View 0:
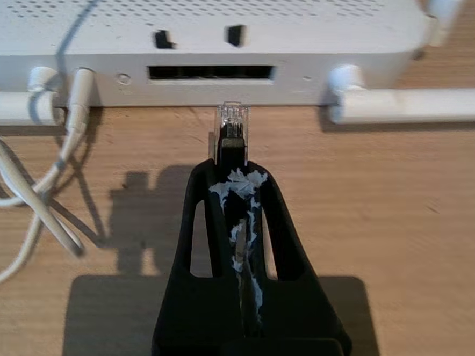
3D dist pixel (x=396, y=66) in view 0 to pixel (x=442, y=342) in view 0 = 0.111 meters
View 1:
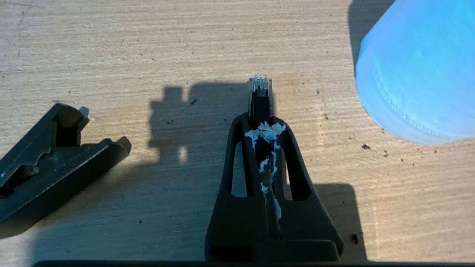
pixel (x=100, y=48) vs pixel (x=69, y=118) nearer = Pixel (x=69, y=118)
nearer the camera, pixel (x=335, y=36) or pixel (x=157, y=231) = Pixel (x=157, y=231)
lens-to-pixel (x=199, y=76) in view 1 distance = 0.143 meters
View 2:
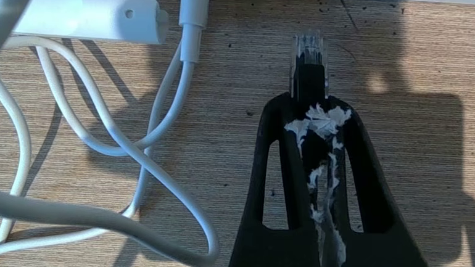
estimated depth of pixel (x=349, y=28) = 0.136 meters
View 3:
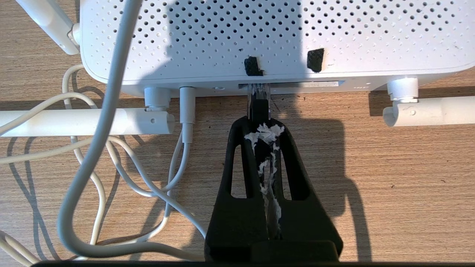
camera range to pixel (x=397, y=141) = 0.146 meters
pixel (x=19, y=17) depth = 0.160 meters
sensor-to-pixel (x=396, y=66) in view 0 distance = 0.159 meters
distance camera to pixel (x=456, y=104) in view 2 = 0.133 meters
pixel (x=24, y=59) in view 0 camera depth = 0.136 meters
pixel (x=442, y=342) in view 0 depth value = 0.131 meters
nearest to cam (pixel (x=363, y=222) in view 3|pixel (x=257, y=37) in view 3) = Pixel (x=257, y=37) in view 3
